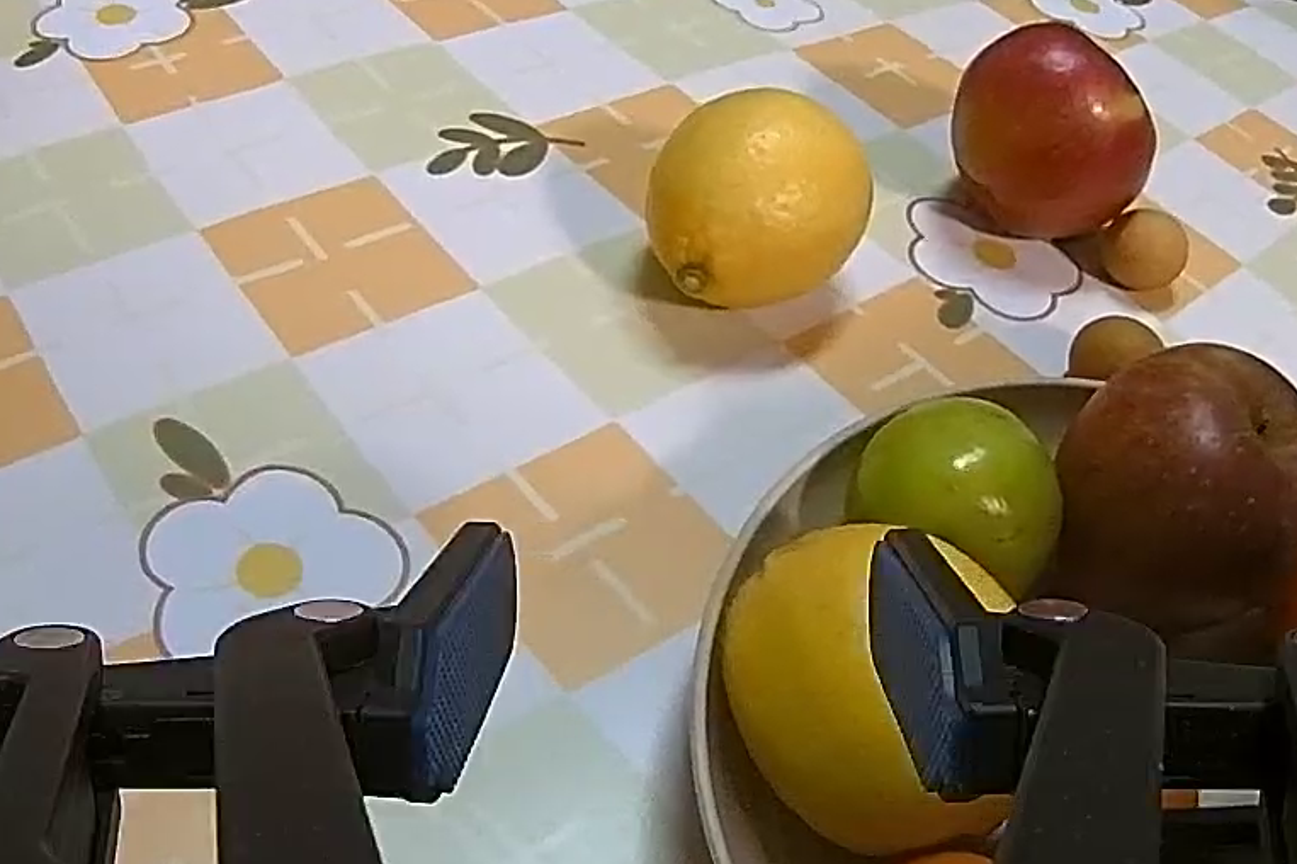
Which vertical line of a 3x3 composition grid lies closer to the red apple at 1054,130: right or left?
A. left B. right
B. right

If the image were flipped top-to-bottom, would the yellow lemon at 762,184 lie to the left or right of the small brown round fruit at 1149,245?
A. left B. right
A. left

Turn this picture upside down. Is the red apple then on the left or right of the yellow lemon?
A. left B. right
A. left

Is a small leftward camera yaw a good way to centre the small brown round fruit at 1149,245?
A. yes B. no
B. no

